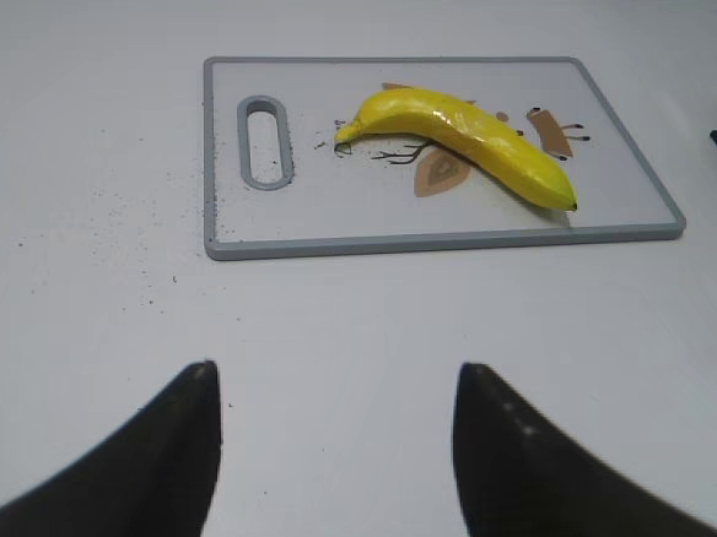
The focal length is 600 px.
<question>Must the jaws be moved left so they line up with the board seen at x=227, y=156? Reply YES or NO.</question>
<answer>YES</answer>
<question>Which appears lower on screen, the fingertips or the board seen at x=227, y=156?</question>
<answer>the fingertips</answer>
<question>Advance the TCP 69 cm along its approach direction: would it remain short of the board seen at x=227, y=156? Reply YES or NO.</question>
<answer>NO</answer>
